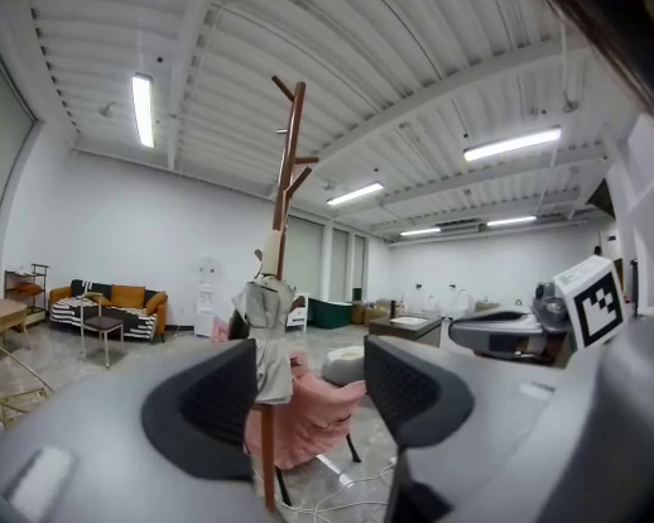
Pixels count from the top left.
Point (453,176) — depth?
It's 2.665 m away.
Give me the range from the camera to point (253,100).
Maybe 1.451 m.
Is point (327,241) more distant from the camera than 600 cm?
No.
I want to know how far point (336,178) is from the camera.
About 3.050 m.
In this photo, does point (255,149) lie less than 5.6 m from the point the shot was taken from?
Yes.
